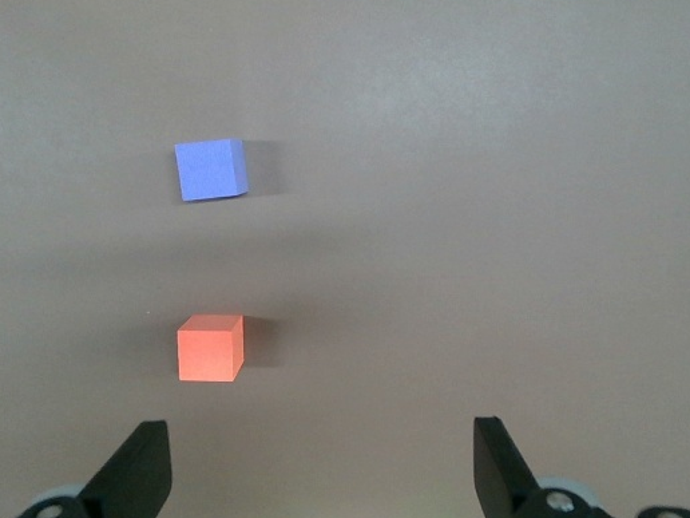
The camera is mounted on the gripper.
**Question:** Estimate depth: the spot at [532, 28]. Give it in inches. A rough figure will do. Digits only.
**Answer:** 22

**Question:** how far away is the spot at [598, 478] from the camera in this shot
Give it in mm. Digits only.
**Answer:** 679

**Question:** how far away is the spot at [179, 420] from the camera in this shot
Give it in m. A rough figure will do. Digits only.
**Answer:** 0.68

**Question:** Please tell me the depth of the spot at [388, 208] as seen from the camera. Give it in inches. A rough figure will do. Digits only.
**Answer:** 24

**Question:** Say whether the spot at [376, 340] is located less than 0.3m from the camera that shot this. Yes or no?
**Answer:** No

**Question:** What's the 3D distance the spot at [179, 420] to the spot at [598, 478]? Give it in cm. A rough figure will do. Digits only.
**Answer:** 55

